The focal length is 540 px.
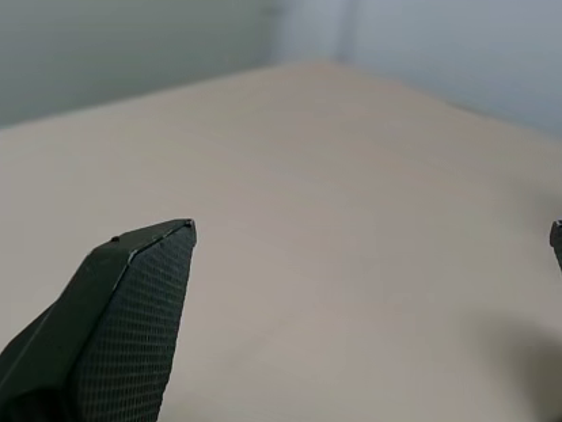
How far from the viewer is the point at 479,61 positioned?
0.866 metres

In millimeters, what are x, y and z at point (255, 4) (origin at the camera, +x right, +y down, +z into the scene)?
(-45, -374, 961)

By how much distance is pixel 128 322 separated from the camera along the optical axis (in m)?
0.072

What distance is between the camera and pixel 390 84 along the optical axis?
2.894 ft

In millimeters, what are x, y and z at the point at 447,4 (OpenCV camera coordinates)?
(277, -345, 864)

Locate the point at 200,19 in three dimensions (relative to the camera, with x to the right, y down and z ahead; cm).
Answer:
(-13.2, -31.5, 87.9)

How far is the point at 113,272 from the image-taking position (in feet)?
0.242

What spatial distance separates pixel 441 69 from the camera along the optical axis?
2.980 ft

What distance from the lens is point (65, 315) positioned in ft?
0.221

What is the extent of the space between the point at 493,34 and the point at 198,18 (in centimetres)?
48.2

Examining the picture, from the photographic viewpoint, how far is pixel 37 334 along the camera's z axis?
0.065 meters

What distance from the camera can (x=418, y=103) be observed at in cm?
82.1

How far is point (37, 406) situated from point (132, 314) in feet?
0.057

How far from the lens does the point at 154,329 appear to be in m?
0.082
